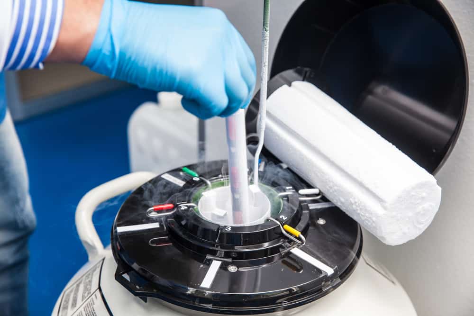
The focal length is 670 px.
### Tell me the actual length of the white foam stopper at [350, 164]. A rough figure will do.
23 cm.

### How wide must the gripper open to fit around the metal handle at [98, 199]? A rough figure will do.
2 cm.

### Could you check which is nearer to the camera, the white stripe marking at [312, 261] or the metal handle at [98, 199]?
The white stripe marking.

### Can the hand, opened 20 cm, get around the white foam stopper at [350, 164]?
Yep.

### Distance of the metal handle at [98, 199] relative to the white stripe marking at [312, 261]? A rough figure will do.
29 cm.

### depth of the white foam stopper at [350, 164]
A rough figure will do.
74 cm.

